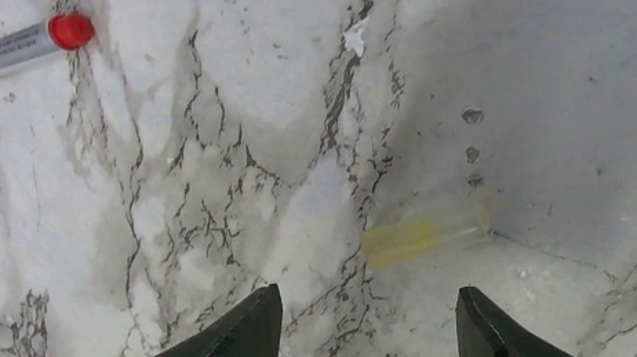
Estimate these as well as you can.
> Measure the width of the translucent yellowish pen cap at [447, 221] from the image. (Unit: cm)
1.4 centimeters
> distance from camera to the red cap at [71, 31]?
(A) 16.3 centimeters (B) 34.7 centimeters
(A) 16.3 centimeters
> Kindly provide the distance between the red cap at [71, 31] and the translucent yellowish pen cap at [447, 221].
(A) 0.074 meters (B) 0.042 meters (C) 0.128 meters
(C) 0.128 meters
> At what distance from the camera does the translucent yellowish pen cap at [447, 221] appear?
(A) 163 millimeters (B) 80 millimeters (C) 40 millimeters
(A) 163 millimeters
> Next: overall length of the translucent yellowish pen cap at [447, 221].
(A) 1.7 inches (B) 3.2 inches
(A) 1.7 inches
